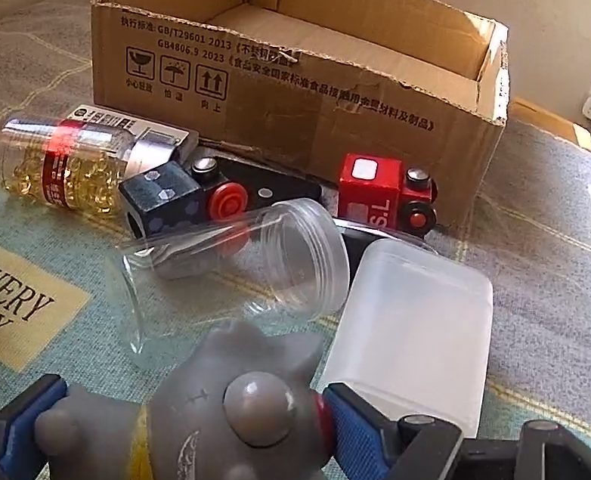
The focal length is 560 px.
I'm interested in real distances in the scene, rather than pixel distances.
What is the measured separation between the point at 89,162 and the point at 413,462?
0.222 m

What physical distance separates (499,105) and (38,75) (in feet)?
1.049

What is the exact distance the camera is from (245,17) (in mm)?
494

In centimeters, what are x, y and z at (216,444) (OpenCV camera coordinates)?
(-1.4, 3.9, 10.2)

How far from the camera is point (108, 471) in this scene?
4.04 inches

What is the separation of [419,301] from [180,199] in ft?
0.350

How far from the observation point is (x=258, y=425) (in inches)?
4.06

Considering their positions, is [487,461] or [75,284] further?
[75,284]

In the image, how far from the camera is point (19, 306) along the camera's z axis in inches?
9.02

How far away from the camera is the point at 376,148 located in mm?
310

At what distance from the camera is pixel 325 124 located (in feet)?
1.025

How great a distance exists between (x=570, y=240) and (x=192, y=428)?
0.336 metres

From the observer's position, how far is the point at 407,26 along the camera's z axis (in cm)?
49.5

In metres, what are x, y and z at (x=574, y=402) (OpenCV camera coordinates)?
(0.145, 0.079, 0.253)

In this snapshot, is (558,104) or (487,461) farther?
(558,104)

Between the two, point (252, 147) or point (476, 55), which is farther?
point (476, 55)

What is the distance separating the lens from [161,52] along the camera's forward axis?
0.316m
